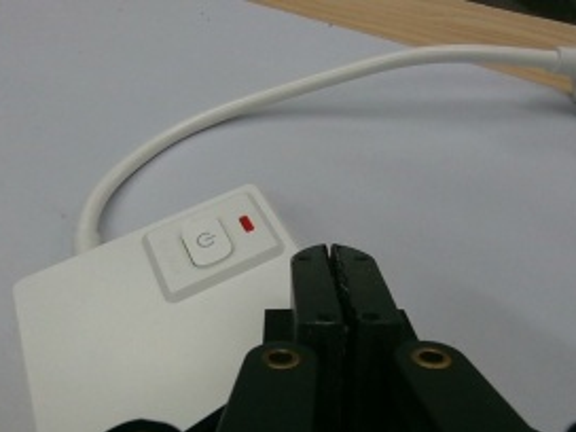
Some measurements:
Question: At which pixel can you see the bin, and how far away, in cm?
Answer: I don't see the bin anywhere in the frame.

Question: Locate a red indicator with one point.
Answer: <246, 223>

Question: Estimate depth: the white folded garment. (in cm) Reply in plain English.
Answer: This photo doesn't show any white folded garment.

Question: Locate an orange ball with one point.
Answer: I don't see the orange ball anywhere in the frame.

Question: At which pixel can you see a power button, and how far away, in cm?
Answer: <204, 248>, 14.1 cm

